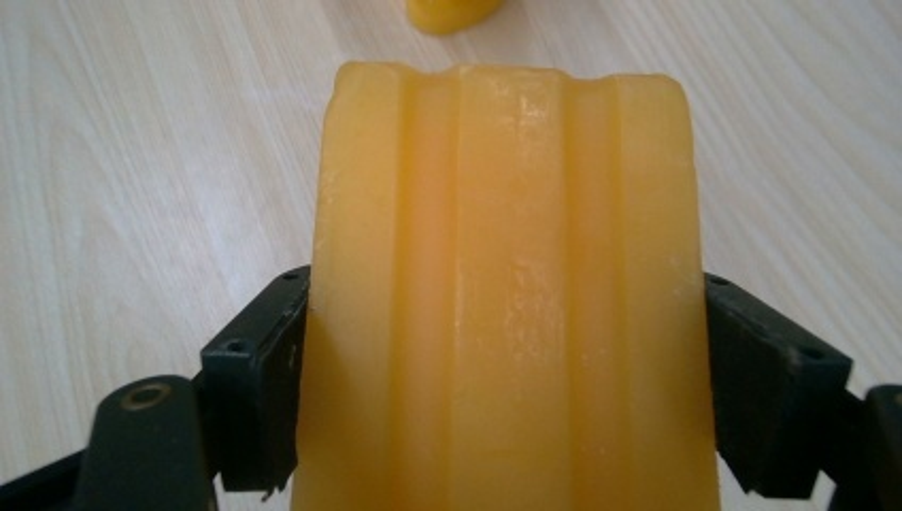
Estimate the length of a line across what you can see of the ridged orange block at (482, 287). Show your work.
True size ~ 6.7 cm
Edge pixels: (313, 287), (700, 287)
Apparent size = 700 - 313 = 387 px
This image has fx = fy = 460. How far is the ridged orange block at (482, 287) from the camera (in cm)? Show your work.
Depth = focal length * true size / apparent size = 460 * 6.7 / 387 = 8.0 cm
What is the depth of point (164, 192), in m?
0.173
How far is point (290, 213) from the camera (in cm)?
17.2
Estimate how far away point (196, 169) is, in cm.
17.5
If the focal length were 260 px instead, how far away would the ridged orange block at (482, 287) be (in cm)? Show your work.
Depth = focal length * true size / apparent size = 260 * 6.7 / 387 = 4.5 cm
